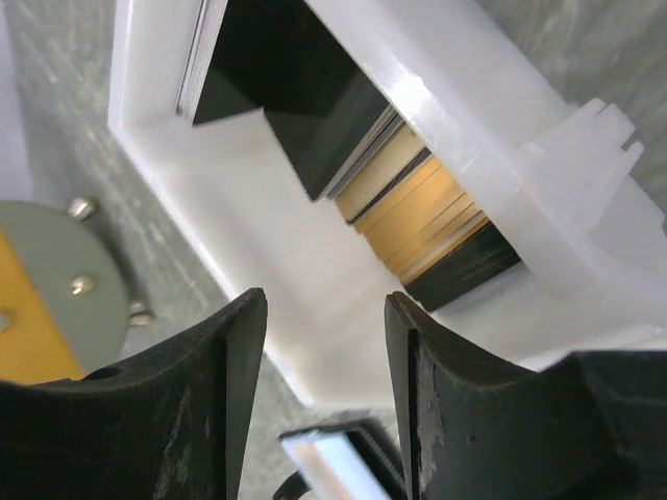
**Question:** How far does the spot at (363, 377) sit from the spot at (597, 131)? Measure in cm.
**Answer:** Roughly 11.8 cm.

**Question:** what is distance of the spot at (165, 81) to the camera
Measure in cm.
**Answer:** Roughly 14.6 cm.

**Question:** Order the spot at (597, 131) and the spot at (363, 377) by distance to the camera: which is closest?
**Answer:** The spot at (597, 131).

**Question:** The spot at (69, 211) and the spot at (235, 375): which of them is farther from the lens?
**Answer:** The spot at (69, 211).

